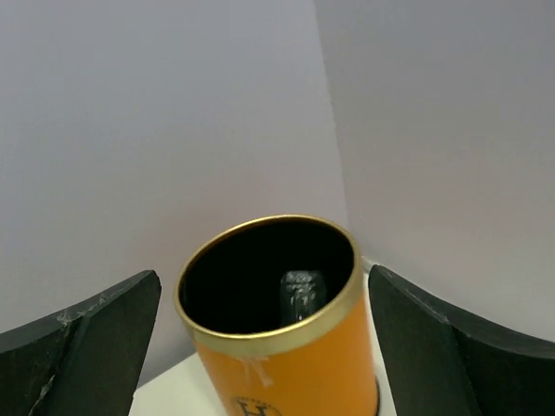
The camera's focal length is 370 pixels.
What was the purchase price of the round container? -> The photo does not show what the container cost, so it is not possible to tell.
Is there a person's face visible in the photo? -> No, there is not.
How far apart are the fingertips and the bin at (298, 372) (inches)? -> ~10.2 inches
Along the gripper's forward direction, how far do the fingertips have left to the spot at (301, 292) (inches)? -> ~7.1 inches
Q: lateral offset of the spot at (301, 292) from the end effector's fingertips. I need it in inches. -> 1.6 inches to the right
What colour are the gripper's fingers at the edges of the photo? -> The gripper's fingers are black.
